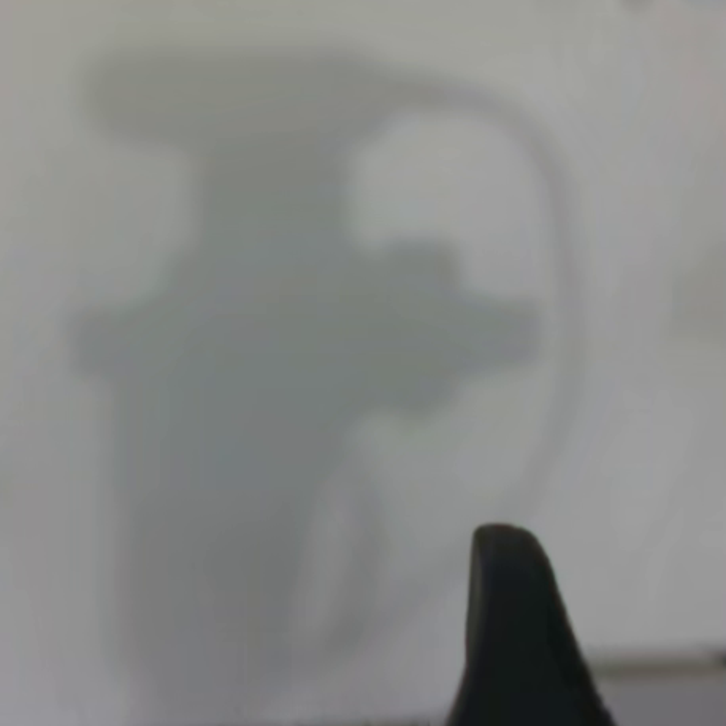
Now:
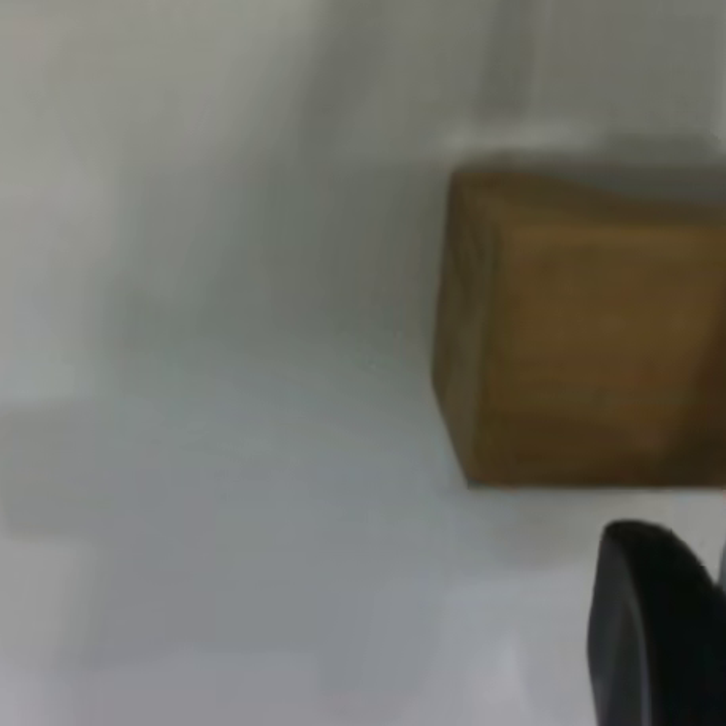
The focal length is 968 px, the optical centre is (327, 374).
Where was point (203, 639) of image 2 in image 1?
[457, 24]
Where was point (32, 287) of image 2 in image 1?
out of view
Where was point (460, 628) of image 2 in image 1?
[587, 24]
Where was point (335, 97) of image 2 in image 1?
out of view
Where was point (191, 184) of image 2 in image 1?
out of view
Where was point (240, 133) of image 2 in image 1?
out of view
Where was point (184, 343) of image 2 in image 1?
out of view
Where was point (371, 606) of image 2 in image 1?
[543, 7]
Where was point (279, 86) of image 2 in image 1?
out of view
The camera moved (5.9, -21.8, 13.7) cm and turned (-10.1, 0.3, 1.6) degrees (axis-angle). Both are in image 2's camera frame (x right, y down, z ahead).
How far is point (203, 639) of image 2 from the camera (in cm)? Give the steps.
Same point in image 1: (457, 24)
Lens distortion: small
Corrected for the turn = (457, 24) rotated by (10.1, -0.3, -1.6) degrees = (450, -188)
Shift in y = -188 - 639 = -827 px
Pixels from centre = -188 - 374 = -562 px
Depth = (focal length * move down - pixels from centre * move ahead) / shift = (968 * (-21.8) - (-562) * 13.7) / (-827) = (-21102.4 - (-7699.4)) / (-827) = -13403 / (-827) = 16.2 cm
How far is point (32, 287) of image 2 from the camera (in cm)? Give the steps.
Same point in image 1: out of view, so can't triangulate
Depth by eye ≈ 13.9 cm
